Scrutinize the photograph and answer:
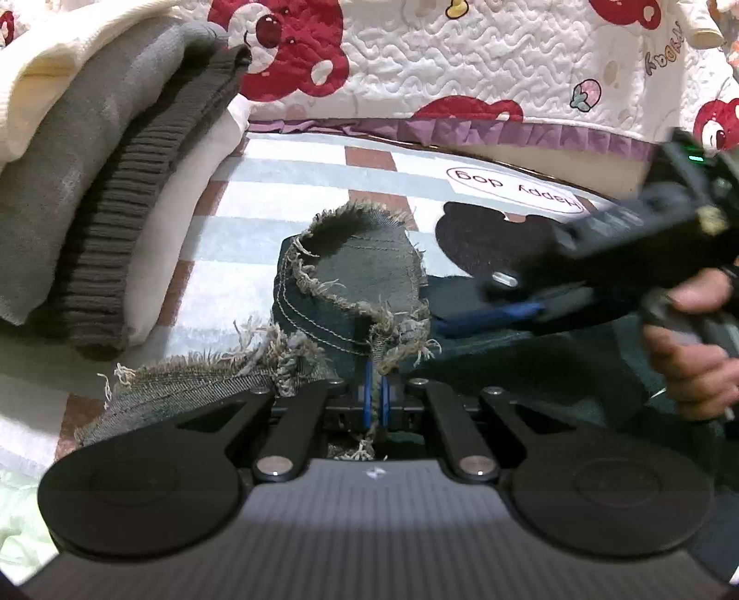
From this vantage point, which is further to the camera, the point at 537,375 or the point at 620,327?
the point at 620,327

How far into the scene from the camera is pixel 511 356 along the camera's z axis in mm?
231

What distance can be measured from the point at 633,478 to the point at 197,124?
30.8 cm

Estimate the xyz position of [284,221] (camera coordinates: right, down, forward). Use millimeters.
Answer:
(-83, -59, 311)

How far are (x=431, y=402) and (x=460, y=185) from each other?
40.5 cm

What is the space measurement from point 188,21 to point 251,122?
264mm

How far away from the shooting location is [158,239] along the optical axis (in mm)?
193

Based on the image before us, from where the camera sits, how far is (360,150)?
0.461 metres

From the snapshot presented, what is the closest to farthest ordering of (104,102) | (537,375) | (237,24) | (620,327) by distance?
(104,102), (537,375), (620,327), (237,24)

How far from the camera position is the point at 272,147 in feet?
1.374

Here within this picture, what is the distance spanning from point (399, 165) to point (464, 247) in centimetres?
17.3

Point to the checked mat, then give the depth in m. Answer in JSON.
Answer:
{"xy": [258, 199], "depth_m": 0.329}

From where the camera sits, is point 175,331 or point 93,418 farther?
point 175,331

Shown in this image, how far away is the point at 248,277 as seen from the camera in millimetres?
253

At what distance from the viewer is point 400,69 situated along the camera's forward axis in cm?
43.5

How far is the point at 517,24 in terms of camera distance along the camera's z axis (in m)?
0.382

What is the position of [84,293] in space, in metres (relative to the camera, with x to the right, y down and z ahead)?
(-0.130, 0.004, 0.115)

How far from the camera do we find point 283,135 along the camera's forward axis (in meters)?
0.452
